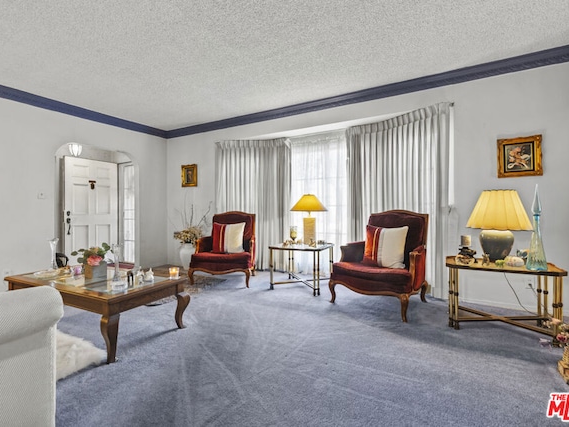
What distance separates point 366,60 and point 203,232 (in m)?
3.90

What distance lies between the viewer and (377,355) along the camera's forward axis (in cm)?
230

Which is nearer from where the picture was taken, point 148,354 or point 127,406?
point 127,406

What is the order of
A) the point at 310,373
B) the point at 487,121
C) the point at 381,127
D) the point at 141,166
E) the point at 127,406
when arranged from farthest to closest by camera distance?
1. the point at 141,166
2. the point at 381,127
3. the point at 487,121
4. the point at 310,373
5. the point at 127,406

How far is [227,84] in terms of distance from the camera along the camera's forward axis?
152 inches

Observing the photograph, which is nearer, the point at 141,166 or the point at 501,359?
the point at 501,359

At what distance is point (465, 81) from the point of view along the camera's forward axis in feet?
11.9

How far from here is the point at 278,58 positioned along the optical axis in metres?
3.21

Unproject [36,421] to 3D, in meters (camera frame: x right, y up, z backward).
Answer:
(-0.96, -0.80, -1.17)

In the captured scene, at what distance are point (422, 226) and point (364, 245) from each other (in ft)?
2.24

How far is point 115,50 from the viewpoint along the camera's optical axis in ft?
9.73

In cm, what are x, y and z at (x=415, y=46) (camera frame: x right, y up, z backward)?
(126, 161, -303)

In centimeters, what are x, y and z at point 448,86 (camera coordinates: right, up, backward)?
(193, 150, -372)

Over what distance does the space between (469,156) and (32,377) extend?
413 cm

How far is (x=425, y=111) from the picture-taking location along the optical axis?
152 inches

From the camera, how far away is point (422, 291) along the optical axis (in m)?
3.63

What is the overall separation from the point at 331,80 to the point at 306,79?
12.4 inches

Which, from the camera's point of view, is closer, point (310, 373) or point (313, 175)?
point (310, 373)

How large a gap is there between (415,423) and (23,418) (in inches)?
67.5

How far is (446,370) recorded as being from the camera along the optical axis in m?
2.09

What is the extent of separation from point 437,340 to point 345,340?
748 mm

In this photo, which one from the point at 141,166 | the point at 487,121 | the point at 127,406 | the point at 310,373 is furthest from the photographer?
the point at 141,166

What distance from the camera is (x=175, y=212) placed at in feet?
19.9
